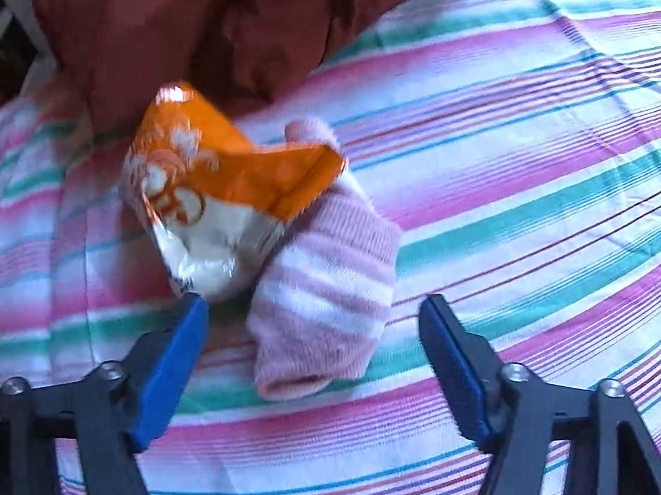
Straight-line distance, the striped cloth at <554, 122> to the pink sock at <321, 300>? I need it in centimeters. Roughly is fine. 16
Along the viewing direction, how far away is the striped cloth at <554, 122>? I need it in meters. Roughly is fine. 0.16
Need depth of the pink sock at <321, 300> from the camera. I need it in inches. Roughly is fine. 5
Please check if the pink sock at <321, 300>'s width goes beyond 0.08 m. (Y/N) N
